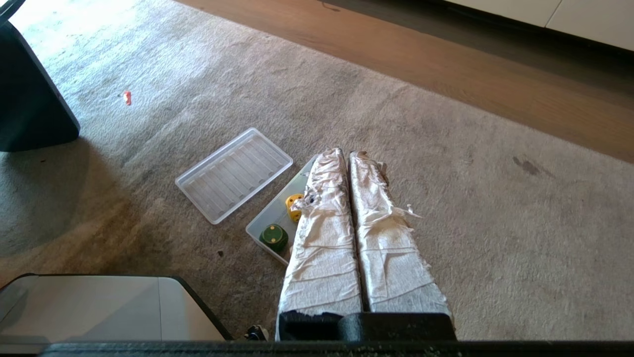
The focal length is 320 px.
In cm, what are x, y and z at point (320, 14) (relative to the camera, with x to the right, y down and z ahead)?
(1.7, -69.6, 131.7)

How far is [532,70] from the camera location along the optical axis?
44.27 inches

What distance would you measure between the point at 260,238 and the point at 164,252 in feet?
0.792

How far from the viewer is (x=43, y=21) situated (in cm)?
129.1

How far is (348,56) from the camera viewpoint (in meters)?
1.166

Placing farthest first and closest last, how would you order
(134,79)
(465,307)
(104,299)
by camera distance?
(134,79)
(465,307)
(104,299)

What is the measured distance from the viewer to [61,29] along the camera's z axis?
1261mm

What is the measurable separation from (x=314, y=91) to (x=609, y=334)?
3.115 ft

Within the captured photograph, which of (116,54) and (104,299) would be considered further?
(116,54)

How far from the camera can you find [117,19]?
1298 millimetres

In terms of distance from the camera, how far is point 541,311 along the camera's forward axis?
2.270 ft

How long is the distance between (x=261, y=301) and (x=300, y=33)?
1.008 m

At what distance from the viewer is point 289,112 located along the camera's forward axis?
100.4 centimetres

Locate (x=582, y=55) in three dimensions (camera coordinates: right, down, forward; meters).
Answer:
(0.994, -0.468, 1.167)

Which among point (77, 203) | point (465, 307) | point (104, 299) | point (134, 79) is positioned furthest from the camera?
point (134, 79)

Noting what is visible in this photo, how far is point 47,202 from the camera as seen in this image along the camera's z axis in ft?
2.744

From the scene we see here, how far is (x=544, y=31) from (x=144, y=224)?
153.3 cm

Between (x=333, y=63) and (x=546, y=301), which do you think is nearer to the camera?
(x=546, y=301)

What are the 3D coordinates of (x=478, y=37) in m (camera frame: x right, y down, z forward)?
(0.632, -0.558, 1.224)

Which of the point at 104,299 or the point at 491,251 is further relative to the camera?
the point at 491,251

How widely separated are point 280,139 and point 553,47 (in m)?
1.107

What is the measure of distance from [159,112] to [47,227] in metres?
0.436

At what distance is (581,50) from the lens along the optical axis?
118.4cm
